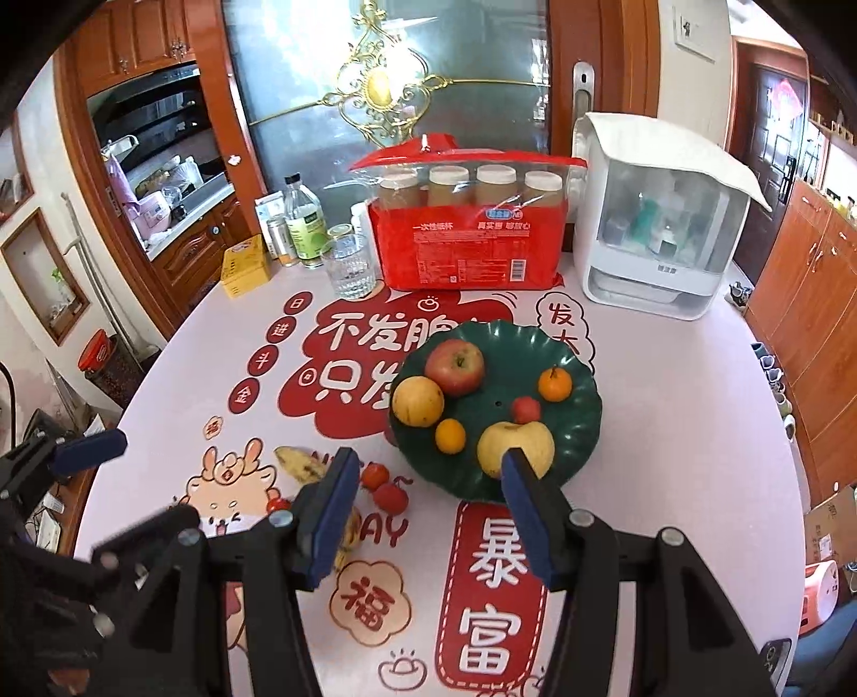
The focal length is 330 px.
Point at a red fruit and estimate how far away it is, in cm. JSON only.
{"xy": [388, 497], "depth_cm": 29.0}
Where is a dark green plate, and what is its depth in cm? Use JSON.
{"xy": [516, 351], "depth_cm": 40.8}
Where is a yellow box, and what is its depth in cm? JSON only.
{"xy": [245, 272], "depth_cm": 57.0}
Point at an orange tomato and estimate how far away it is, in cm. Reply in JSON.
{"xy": [555, 383], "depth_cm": 34.6}
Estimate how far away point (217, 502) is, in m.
0.318
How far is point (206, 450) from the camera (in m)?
0.366
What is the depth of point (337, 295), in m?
0.544
